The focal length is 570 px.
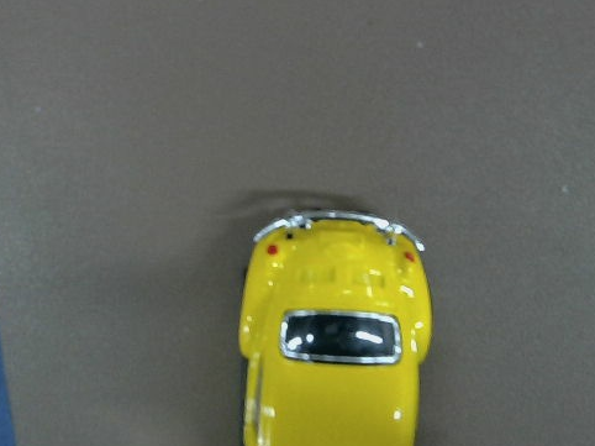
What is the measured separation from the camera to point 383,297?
11.6cm

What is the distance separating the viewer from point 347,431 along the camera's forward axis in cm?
10.9

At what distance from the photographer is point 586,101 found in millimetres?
136

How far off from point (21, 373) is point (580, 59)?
0.16 meters

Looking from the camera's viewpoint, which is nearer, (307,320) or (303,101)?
(307,320)

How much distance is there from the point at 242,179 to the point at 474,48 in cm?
6.3

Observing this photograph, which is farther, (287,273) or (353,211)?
(353,211)

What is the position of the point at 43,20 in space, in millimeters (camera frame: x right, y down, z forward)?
(-58, -47, 134)

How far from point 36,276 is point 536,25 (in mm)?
137

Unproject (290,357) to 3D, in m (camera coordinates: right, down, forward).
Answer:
(-0.001, 0.026, 0.110)

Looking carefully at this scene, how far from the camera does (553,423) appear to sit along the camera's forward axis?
154 millimetres

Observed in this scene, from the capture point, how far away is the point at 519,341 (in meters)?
0.15

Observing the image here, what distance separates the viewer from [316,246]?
0.12 meters

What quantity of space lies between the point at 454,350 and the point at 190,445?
3.03 inches

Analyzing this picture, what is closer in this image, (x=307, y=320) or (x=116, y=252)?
(x=307, y=320)

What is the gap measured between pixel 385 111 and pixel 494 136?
0.089 feet

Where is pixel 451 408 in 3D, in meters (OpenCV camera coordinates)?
(0.042, 0.051, 0.153)

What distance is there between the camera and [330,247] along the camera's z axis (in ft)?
0.40

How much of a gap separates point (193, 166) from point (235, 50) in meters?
0.03

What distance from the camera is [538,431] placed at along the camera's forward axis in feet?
0.51

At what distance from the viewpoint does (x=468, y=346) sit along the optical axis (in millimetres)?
149
